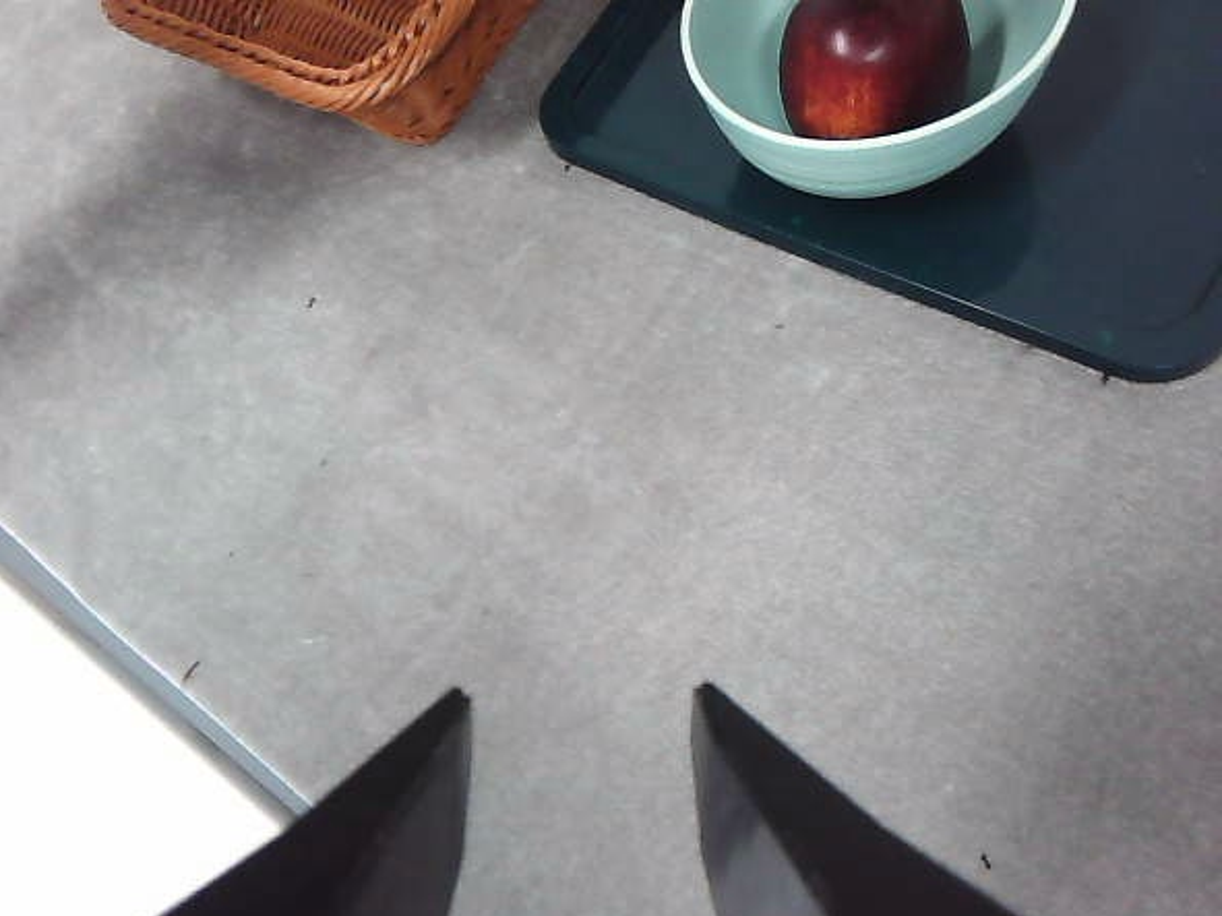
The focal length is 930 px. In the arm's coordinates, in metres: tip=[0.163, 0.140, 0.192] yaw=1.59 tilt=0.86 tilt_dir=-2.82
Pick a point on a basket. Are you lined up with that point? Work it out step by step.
Basket: pixel (398, 67)
Where the gripper would land if lowered straight down: (773, 837)
Gap right in the picture ≈ -0.103 m
Gap up in the picture ≈ 0.262 m
Picture right, in the arm's axes = (cos(yaw), sin(yaw)) = (cos(1.59), sin(1.59)) = (-0.019, 1.000)
Picture up, in the arm's axes = (-sin(yaw), cos(yaw)) = (-1.000, -0.019)
Move = gap right · picture right + gap up · picture up = -0.103 · (-0.019, 1.000) + 0.262 · (-1.000, -0.019) = (-0.260, -0.108) m
Goal = tip + move = (0.163, 0.140) + (-0.260, -0.108) = (-0.097, 0.032) m
Length of the move = √((-0.260)² + (-0.108)²) = 0.282 m
Lined up (within 0.02 m)? 0.282 ≥ 0.02, so no
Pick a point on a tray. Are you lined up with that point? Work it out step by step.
Tray: pixel (1072, 238)
Where the gripper would land if lowered straight down: (773, 837)
Gap right in the picture ≈ 0.113 m
Gap up in the picture ≈ 0.181 m
Picture right, in the arm's axes = (cos(yaw), sin(yaw)) = (cos(1.59), sin(1.59)) = (-0.019, 1.000)
Picture up, in the arm's axes = (-sin(yaw), cos(yaw)) = (-1.000, -0.019)
Move = gap right · picture right + gap up · picture up = 0.113 · (-0.019, 1.000) + 0.181 · (-1.000, -0.019) = (-0.183, 0.110) m
Goal = tip + move = (0.163, 0.140) + (-0.183, 0.110) = (-0.020, 0.250) m
Length of the move = √((-0.183)² + 0.110²) = 0.214 m
Lined up (within 0.02 m)? 0.214 ≥ 0.02, so no
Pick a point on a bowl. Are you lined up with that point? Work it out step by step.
Bowl: pixel (728, 36)
Where the gripper would land if lowered straight down: (773, 837)
Gap right in the picture ≈ 0.014 m, ignoring height (the point only appears left of the landing spot because of the viewpoint)
Gap up in the picture ≈ 0.262 m
Picture right, in the arm's axes = (cos(yaw), sin(yaw)) = (cos(1.59), sin(1.59)) = (-0.019, 1.000)
Picture up, in the arm's axes = (-sin(yaw), cos(yaw)) = (-1.000, -0.019)
Move = gap right · picture right + gap up · picture up = 0.014 · (-0.019, 1.000) + 0.262 · (-1.000, -0.019) = (-0.262, 0.009) m
Goal = tip + move = (0.163, 0.140) + (-0.262, 0.009) = (-0.099, 0.149) m
Length of the move = √((-0.262)² + 0.009²) = 0.262 m
Lined up (within 0.02 m)? 0.262 ≥ 0.02, so no
